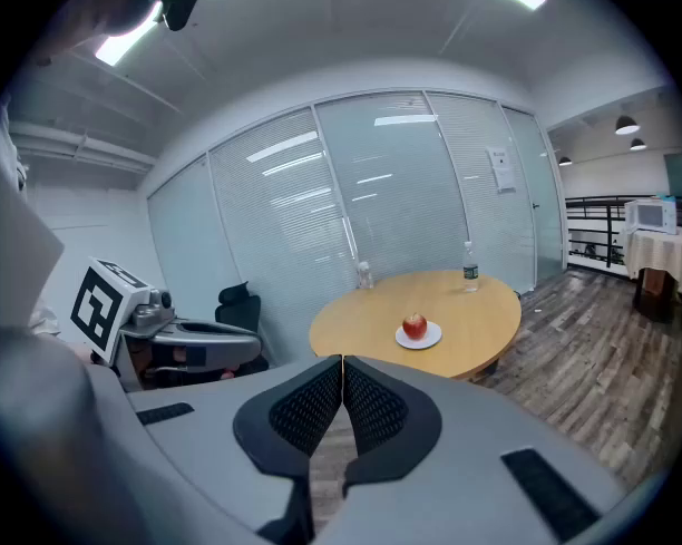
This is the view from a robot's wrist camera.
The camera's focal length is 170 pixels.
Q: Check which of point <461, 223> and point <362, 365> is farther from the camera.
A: Point <461, 223>.
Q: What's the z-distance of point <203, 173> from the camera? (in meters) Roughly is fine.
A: 1.2 metres.
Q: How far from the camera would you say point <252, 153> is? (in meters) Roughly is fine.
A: 1.2 metres.
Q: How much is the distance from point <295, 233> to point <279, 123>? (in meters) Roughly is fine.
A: 1.0 metres.
